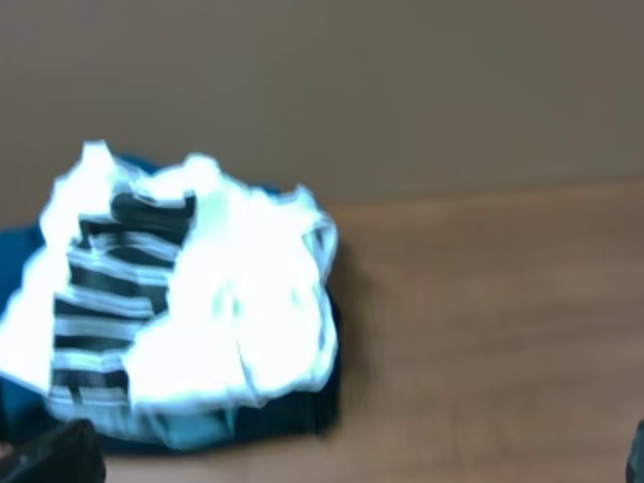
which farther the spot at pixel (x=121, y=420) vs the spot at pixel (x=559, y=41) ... the spot at pixel (x=559, y=41)
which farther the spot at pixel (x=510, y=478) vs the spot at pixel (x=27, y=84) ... the spot at pixel (x=27, y=84)
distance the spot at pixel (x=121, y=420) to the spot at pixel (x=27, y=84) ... 337mm
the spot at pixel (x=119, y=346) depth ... 402mm
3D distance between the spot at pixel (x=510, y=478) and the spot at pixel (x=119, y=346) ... 300mm
